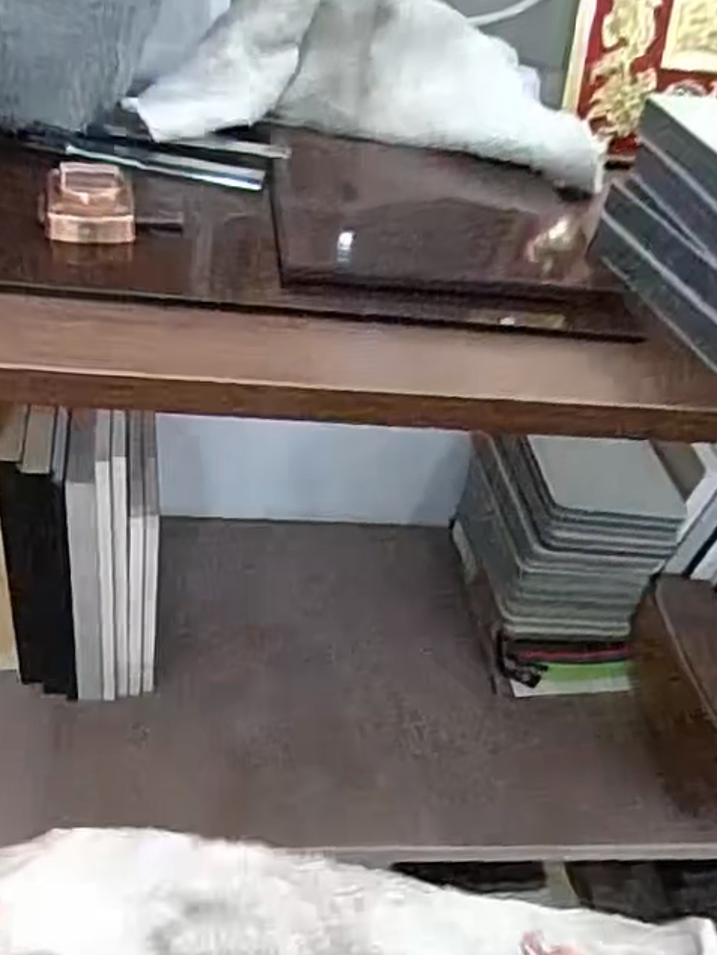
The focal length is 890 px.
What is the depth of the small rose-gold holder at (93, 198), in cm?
38.6
